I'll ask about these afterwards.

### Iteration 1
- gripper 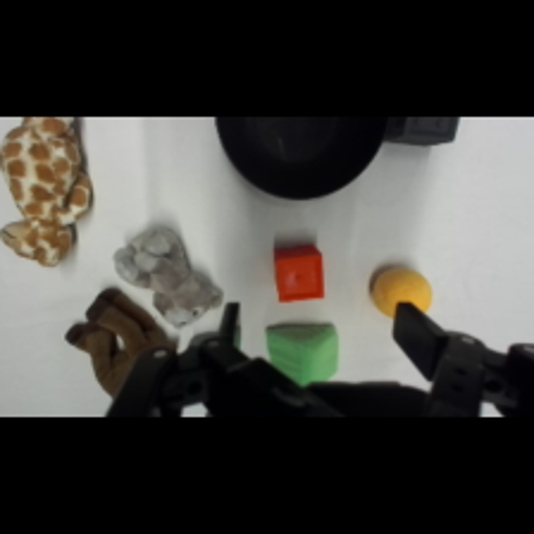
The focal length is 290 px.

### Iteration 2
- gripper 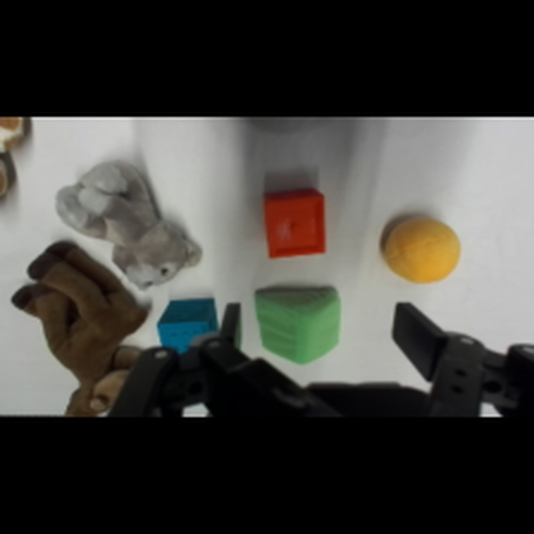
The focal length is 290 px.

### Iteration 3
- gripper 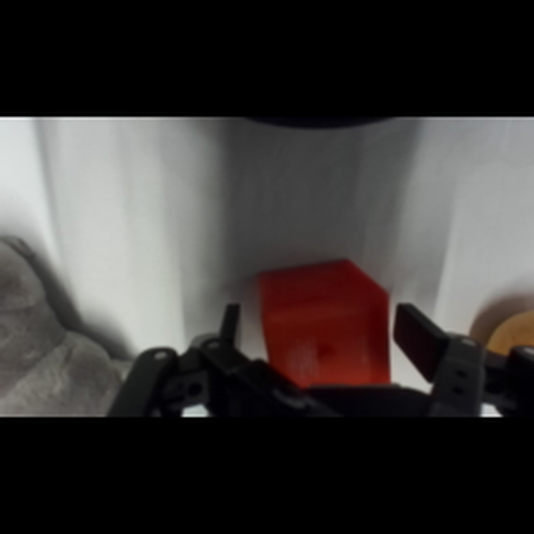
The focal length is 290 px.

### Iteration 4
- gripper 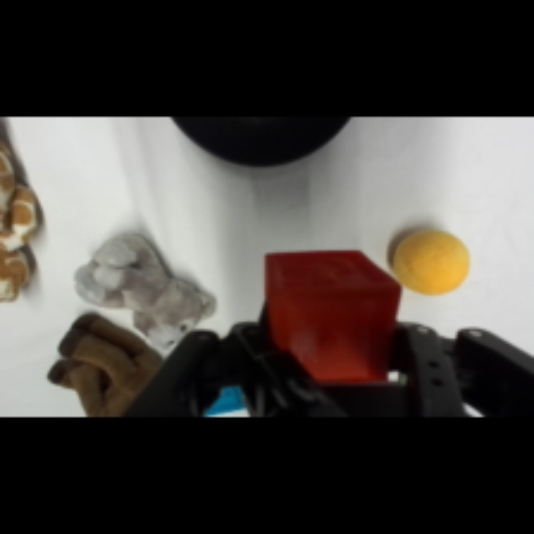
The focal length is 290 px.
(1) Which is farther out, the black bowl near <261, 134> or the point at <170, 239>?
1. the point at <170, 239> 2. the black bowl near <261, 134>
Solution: 1
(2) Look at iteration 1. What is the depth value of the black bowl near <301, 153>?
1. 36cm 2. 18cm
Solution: 1
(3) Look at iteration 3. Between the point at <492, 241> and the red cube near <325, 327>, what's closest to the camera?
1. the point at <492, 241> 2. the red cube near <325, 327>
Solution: 2
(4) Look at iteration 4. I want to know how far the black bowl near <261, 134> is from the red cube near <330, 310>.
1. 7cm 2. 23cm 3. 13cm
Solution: 2
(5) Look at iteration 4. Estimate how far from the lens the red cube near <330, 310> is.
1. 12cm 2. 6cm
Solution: 1
